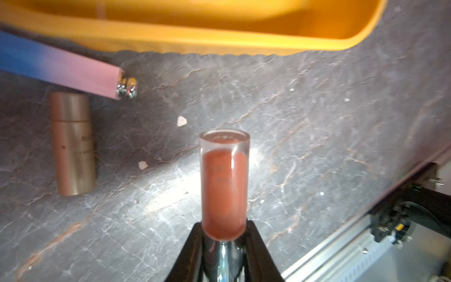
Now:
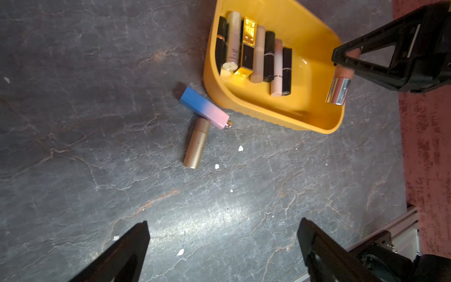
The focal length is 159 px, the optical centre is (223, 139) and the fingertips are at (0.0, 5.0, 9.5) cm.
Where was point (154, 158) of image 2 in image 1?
[4, 192]
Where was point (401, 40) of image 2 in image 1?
out of view
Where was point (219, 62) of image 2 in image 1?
out of view
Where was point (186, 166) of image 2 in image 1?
[64, 194]
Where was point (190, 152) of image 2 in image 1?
[60, 168]
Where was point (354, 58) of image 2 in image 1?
out of view
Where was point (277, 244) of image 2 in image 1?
[274, 230]
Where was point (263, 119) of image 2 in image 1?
[211, 51]
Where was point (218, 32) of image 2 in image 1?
out of view
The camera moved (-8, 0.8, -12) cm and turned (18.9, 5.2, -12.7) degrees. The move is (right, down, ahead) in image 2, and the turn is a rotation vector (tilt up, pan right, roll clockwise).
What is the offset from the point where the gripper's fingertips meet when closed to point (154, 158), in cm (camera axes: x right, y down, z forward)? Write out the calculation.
In image 1: (4, 192)
Lens distortion: small
Without the rotation = (4, 192) rotated by (-18.9, -5.2, 12.7) degrees = (-97, 202)
Shift in x = -97 - 154 = -251 px
Pixels from centre = -97 - 223 = -320 px
Depth = (focal length * move right - pixels from centre * move ahead) / shift = (159 * (-8) - (-320) * (-12)) / (-251) = (-1272 - 3840) / (-251) = -5112 / (-251) = 20.4 cm
Right of the camera: about -8.9 cm
Down from the camera: about 2.2 cm
Offset = (right, down, depth) - fingertips = (-8.9, 2.2, 20.4) - (0.0, 5.0, 9.5) = (-8.9, -2.8, 10.9) cm
Would the fingertips close on that exact spot? no
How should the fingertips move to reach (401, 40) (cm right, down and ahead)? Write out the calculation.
In image 1: out of view, so can't triangulate
Estimated depth: about 16.6 cm
Right of the camera: about 18.6 cm
Down from the camera: about -9.8 cm
Offset = (right, down, depth) - fingertips = (18.6, -9.8, 16.6) - (0.0, 5.0, 9.5) = (18.6, -14.8, 7.1) cm
Would the fingertips close on that exact spot? no
